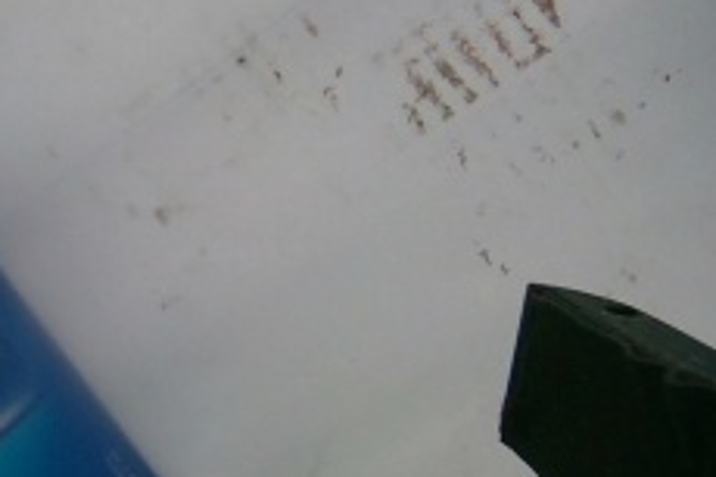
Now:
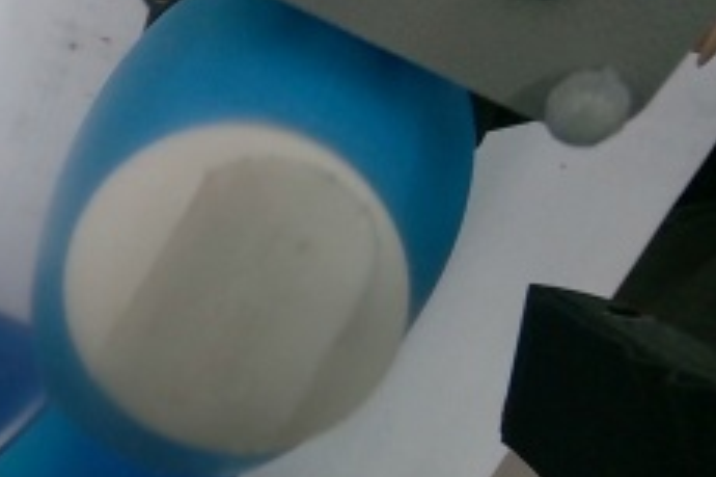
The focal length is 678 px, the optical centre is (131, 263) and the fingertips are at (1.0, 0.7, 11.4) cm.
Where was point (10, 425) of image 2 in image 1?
out of view
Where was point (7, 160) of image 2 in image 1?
[104, 132]
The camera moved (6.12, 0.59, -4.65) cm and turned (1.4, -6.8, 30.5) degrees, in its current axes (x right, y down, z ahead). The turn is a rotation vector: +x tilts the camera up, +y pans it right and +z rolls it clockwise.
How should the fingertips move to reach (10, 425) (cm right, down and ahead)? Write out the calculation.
Same point in image 1: out of view, so can't triangulate
Estimated depth ≈ 27.3 cm
Right of the camera = (x − centre x) × depth / focal length = (10 − 131) × 27.3 / 678 = -4.9 cm
Down from the camera = (y − centre y) × depth / focal length = (425 − 263) × 27.3 / 678 = 6.5 cm
Offset = (right, down, depth) − fingertips = (-4.9, 6.5, 27.3) − (1.0, 0.7, 11.4) = (-5.9, 5.8, 15.9) cm
Between the fingers? no
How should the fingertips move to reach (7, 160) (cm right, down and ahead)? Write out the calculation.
Same point in image 1: (104, 132)
Lens distortion: small
With the camera's turn undone = (104, 132) rotated by (-1.4, 6.8, -30.5) degrees = (123, 159)
Parallax in x = 123 − 7 = 116 px
Pixels from centre = 123 − 131 = -8 px
Depth = (focal length × move right − pixels from centre × move ahead) / parallax = (678 × 6.12 − (-8) × (-4.65)) / 116 = (4149.36 − 37.2) / 116 = 4112.16 / 116 = 35.4 cm
Right of the camera = (x − centre x) × depth / focal length = (7 − 131) × 35.4 / 678 = -6.5 cm
Down from the camera = (y − centre y) × depth / focal length = (160 − 263) × 35.4 / 678 = -5.4 cm
Offset = (right, down, depth) − fingertips = (-6.5, -5.4, 35.4) − (1.0, 0.7, 11.4) = (-7.5, -6.1, 24.0) cm
Between the fingers? no
